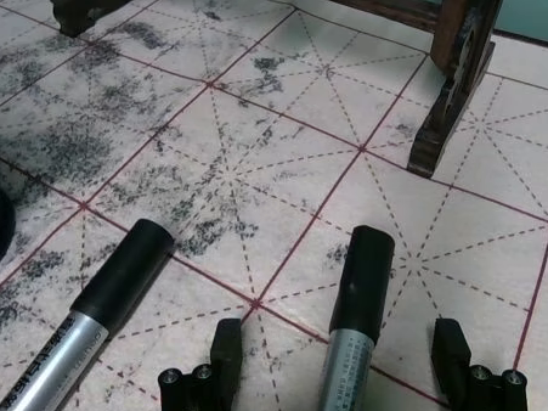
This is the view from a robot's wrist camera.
| measured distance pixel (531,400) to the marker at (362,268) (millimetres) | 77 |
| measured distance pixel (541,189) to pixel (388,130) (millimetres) | 83 |
| measured distance pixel (128,381) to pixel (92,316) (millimetres) | 28 |
| measured distance pixel (385,406) to pixel (530,95) (millimetres) | 199 |
